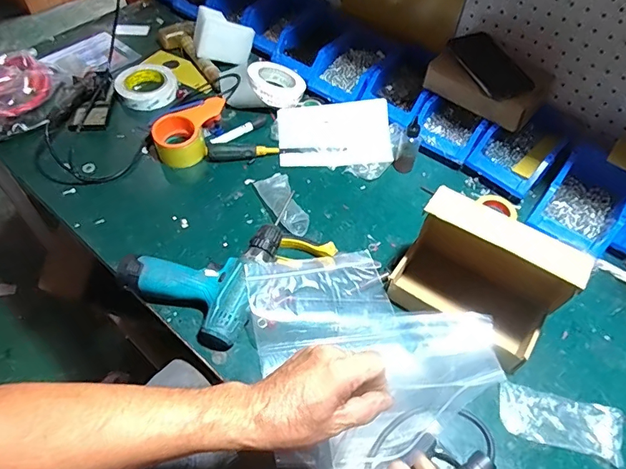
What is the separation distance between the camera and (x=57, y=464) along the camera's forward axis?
1.043 feet

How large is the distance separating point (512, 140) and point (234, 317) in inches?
23.35

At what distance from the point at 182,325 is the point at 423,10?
95.8 centimetres

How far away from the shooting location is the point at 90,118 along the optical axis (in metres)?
0.843

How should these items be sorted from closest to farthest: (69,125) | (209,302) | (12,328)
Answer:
(209,302) < (69,125) < (12,328)

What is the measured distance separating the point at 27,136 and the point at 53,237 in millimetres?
349

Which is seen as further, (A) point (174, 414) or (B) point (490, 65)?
(B) point (490, 65)

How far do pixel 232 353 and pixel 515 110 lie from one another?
0.601 meters

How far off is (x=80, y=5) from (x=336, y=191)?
6.366 feet

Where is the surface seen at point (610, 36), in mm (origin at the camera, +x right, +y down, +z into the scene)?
(461, -307, 695)

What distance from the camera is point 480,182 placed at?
31.60 inches

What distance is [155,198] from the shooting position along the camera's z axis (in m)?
0.753

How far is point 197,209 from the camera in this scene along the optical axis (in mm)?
738

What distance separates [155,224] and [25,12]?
6.783 feet

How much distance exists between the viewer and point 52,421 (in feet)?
1.061

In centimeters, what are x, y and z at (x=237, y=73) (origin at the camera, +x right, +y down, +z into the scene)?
(-15.3, -32.4, 88.2)

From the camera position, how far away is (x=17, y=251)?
140.4 cm

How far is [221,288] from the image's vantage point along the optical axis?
59.6 centimetres

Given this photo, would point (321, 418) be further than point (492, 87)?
No

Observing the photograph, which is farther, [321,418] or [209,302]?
[209,302]

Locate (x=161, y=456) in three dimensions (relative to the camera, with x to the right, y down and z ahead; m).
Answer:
(-0.120, 0.175, 0.346)

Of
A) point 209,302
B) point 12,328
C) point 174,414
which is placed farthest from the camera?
point 12,328

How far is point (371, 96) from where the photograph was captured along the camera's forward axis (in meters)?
0.872
